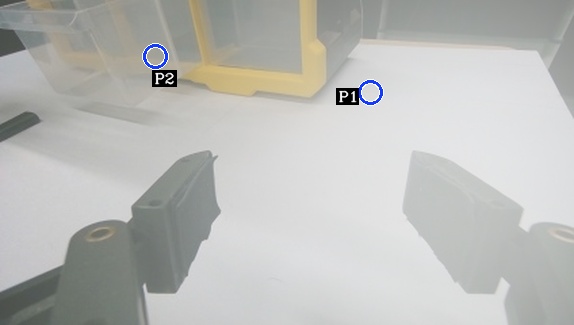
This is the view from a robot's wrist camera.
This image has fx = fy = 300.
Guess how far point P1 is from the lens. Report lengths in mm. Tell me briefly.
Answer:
294 millimeters from the camera.
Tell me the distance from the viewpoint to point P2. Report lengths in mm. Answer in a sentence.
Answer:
Point P2 sits about 261 millimeters away.
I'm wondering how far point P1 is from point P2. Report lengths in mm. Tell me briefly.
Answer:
Roughly 205 millimeters in a straight line.
